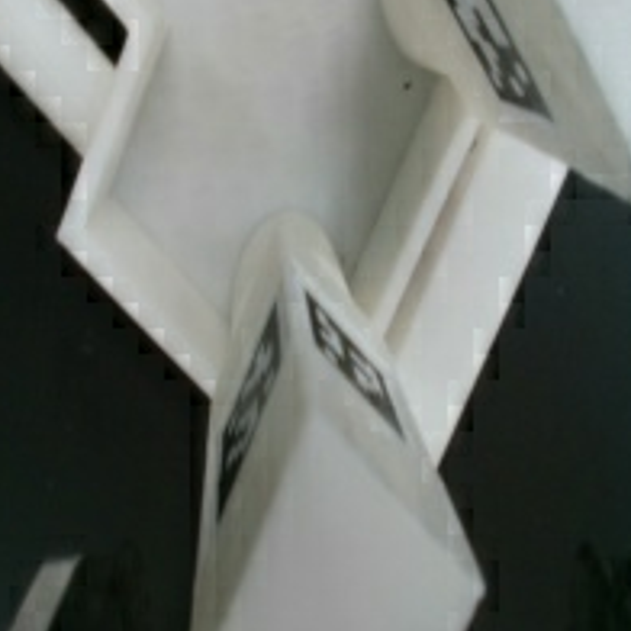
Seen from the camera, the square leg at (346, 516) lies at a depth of 6.6cm.
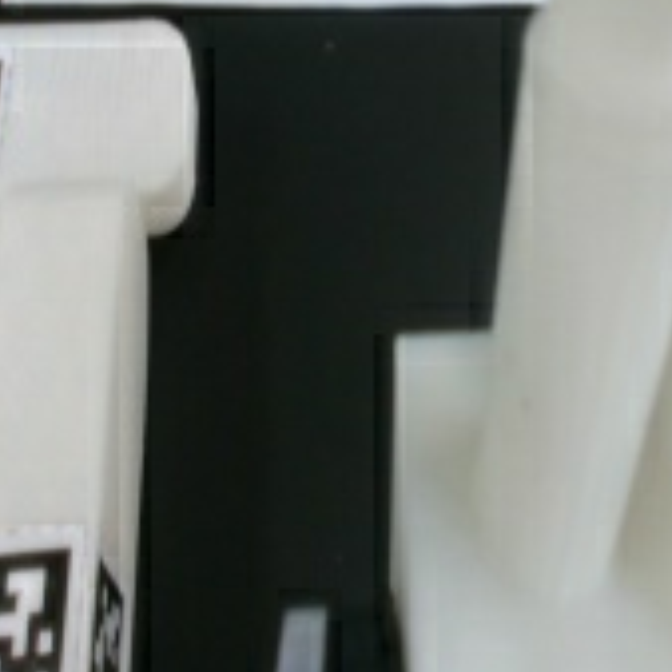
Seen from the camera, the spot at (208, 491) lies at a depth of 17.3cm.
